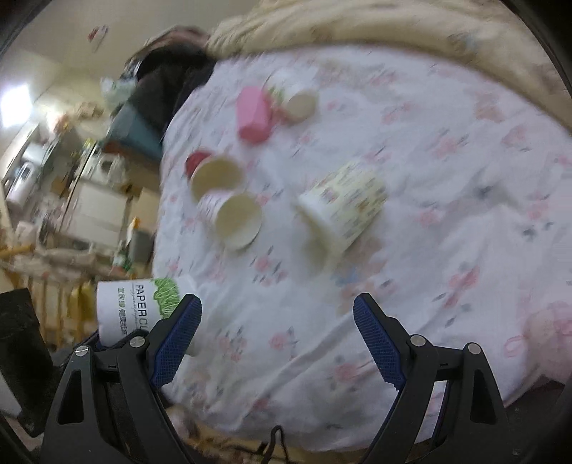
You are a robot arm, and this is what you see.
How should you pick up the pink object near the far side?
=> Grip it gently by its sides
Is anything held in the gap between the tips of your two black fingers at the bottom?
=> No, the gap is empty
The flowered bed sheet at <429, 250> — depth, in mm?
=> 163mm
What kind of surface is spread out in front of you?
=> A white cloth with a floral pattern
